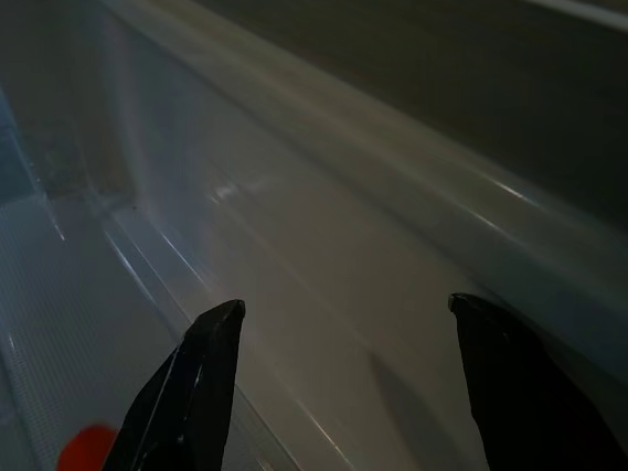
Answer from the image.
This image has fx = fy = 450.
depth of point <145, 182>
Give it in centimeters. 29.7
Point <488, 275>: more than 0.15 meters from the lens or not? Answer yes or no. no
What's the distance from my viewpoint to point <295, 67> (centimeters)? 11.8
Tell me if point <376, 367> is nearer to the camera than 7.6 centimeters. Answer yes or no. no
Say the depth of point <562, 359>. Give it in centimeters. 8.7
